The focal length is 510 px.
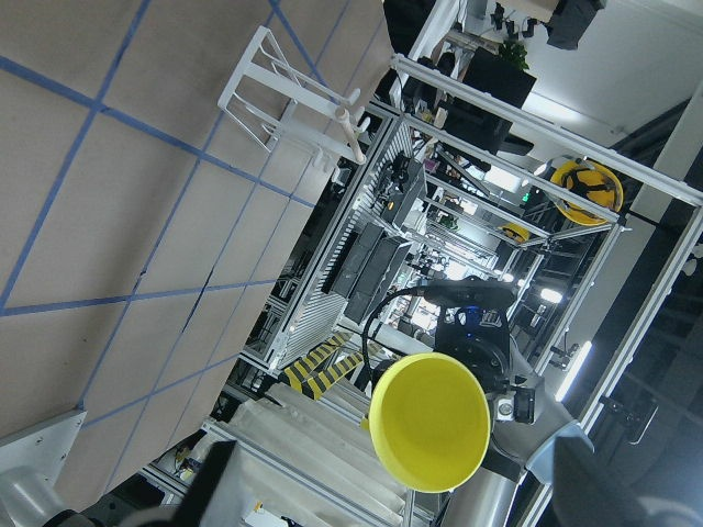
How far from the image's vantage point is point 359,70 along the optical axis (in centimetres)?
122.7

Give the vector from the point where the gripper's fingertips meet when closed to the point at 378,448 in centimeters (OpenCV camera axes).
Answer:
(0.2, 6.2, 17.0)

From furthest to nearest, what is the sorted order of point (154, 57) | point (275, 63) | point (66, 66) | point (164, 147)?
point (275, 63) → point (164, 147) → point (154, 57) → point (66, 66)

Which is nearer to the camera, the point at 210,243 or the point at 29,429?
the point at 29,429

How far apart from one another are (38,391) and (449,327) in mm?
549

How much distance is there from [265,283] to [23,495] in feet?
2.570

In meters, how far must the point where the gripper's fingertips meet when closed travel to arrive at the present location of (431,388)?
0.178

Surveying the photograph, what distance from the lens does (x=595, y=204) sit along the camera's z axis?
1900 mm

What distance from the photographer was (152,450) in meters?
1.206

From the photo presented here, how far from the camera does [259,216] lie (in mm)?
1099

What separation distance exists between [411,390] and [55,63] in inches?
16.36

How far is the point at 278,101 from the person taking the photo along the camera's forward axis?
0.897 metres

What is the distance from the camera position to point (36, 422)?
2.294 ft

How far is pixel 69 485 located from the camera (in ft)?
2.923

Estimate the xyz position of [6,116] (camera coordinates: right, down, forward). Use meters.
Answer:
(-0.297, -0.124, 0.428)

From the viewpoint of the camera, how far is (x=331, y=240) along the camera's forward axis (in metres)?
2.021

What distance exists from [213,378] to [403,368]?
1164 millimetres

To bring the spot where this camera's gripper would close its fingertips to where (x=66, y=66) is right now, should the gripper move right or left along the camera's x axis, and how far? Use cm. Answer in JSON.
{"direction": "left", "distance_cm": 27.5}

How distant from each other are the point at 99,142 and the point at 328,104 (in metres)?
0.300

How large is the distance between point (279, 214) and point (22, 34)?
0.807 m

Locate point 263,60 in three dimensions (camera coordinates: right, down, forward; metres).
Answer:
(-0.143, -0.310, 0.779)

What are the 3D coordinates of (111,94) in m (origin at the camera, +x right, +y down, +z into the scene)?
(-0.255, -0.175, 0.528)

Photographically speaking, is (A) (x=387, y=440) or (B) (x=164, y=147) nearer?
(A) (x=387, y=440)

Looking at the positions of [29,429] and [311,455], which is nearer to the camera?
[29,429]

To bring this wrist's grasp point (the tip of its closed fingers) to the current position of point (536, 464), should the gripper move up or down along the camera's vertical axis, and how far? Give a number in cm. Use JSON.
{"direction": "down", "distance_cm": 15.7}

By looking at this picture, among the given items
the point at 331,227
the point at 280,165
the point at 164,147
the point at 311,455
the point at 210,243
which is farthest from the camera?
the point at 311,455

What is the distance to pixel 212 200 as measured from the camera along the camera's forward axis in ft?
2.819
